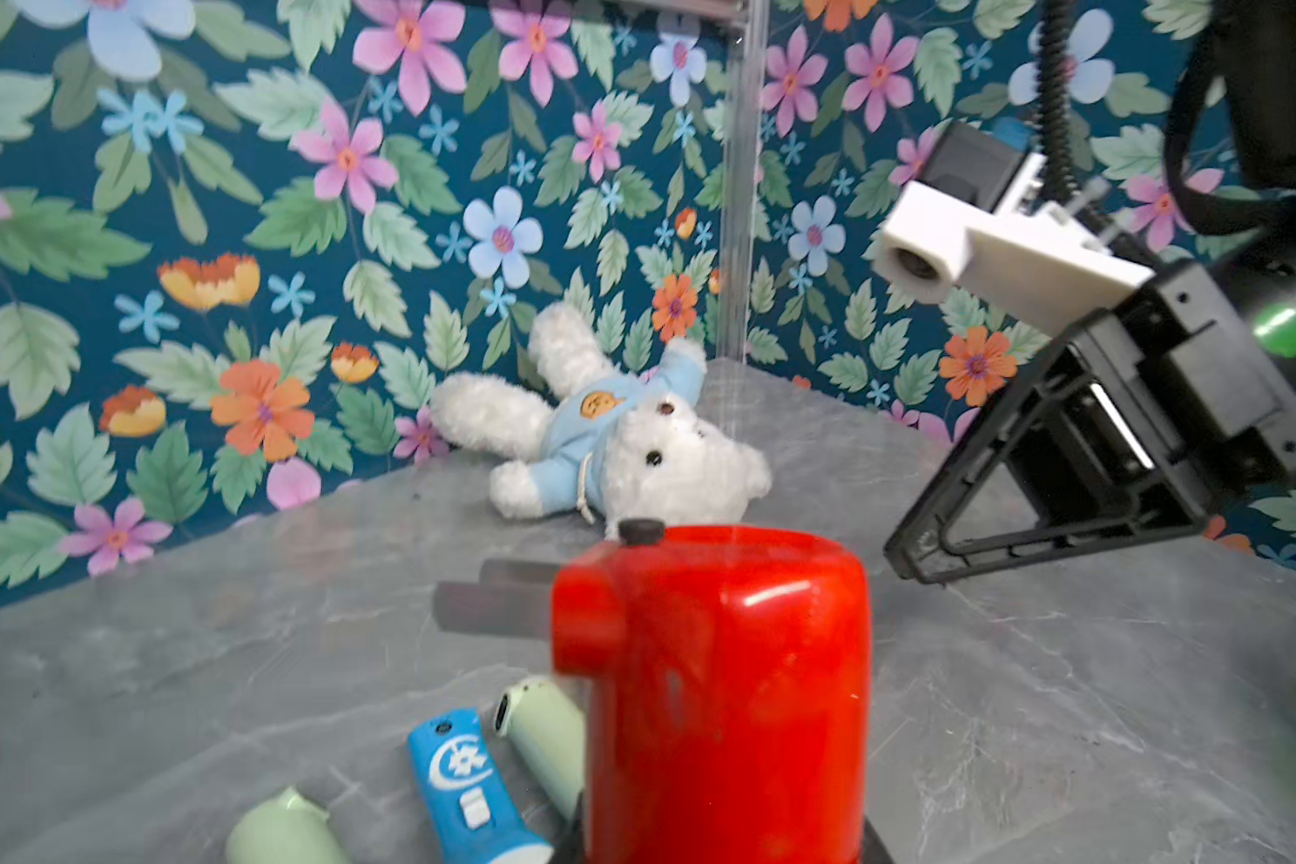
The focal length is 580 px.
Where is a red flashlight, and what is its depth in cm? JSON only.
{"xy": [713, 624], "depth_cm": 6.2}
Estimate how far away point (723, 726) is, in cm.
6.2
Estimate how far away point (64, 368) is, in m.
0.41
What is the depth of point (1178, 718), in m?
0.38
